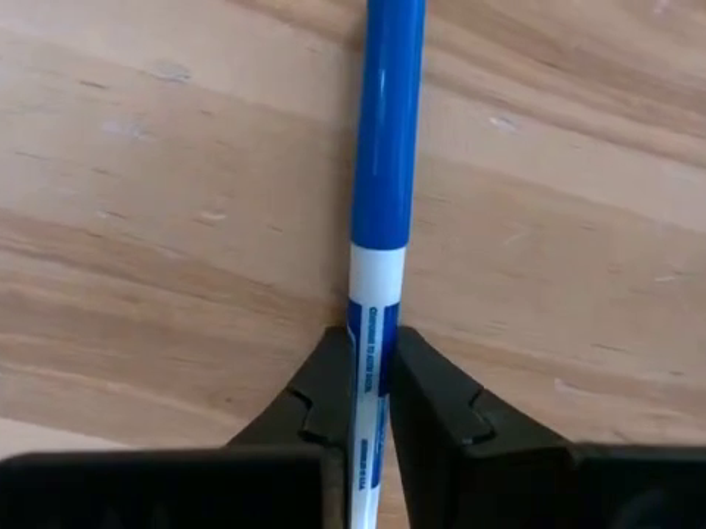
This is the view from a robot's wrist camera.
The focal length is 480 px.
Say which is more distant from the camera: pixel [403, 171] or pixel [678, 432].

pixel [678, 432]

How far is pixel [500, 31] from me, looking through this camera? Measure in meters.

0.092

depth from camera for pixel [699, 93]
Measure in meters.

0.098

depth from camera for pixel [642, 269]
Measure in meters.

0.110

